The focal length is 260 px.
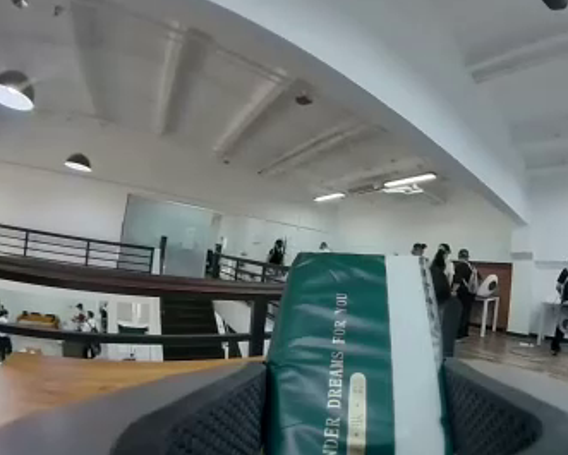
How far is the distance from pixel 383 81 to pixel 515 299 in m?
4.454

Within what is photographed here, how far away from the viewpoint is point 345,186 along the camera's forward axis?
631.6cm

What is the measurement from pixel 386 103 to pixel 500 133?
256.2 cm

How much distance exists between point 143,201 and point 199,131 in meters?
2.256

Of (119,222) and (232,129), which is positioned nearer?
(232,129)

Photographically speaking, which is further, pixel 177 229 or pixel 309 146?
pixel 177 229

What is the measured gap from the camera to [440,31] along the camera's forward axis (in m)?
1.950

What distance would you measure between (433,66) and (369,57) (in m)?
0.924

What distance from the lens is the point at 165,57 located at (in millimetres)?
3539

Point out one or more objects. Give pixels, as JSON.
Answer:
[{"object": "packet", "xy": [361, 371]}, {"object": "railing", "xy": [16, 275]}]

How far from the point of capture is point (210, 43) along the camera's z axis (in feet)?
10.491

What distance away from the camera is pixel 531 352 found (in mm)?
2408

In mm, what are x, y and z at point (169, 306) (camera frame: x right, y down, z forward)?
(-2151, 1410, 4699)

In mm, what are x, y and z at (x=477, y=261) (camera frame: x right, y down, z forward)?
(3738, 671, 4093)

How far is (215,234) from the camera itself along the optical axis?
7.206 metres

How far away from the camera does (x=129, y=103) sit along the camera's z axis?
4949 mm

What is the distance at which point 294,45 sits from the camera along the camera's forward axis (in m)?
1.179

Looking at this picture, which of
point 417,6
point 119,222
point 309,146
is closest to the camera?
point 417,6
